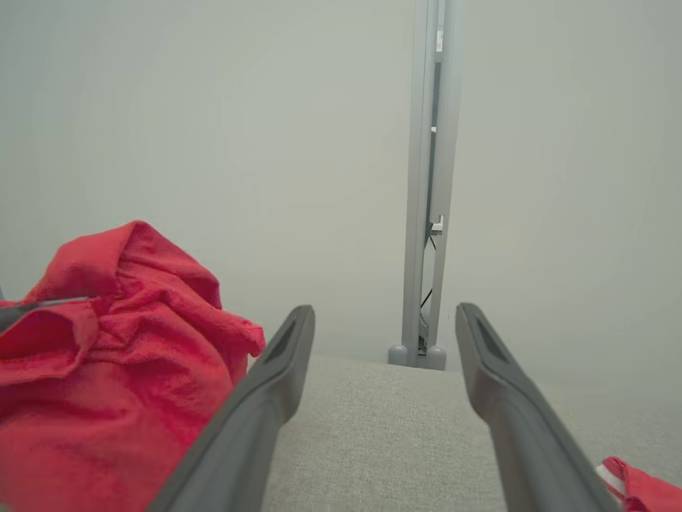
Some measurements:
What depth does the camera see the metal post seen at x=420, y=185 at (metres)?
0.600 m.
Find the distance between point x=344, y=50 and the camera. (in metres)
0.578 m.
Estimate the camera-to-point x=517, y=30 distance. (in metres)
0.505 m.
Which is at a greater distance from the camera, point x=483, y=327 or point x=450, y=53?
Point x=450, y=53.
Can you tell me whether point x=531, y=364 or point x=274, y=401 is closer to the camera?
Point x=274, y=401.
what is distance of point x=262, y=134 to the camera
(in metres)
0.648 m.
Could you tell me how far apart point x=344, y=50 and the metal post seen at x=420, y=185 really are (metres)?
0.241 m.
